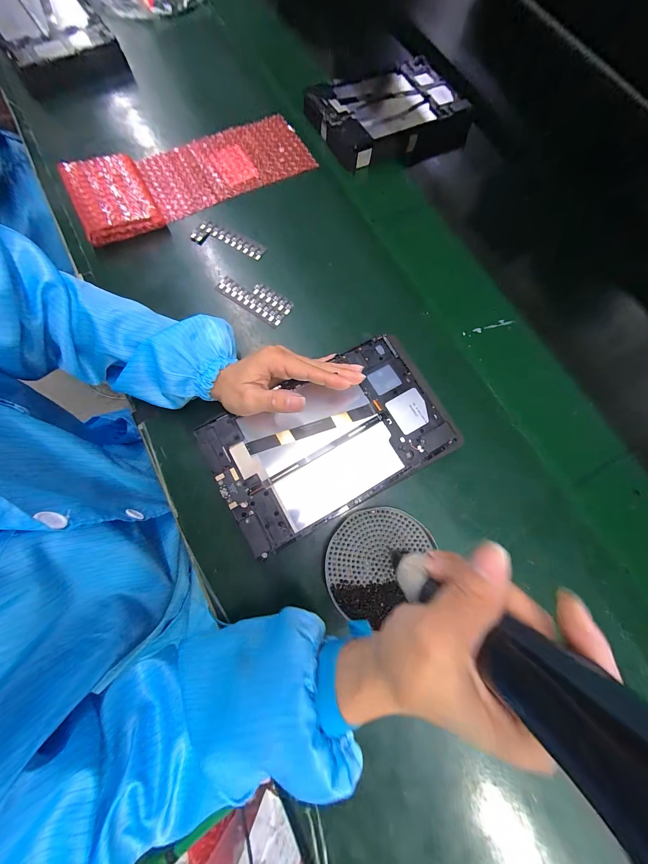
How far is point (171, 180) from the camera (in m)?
0.377
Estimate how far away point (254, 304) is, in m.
0.356
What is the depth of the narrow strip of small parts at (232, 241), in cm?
37.8
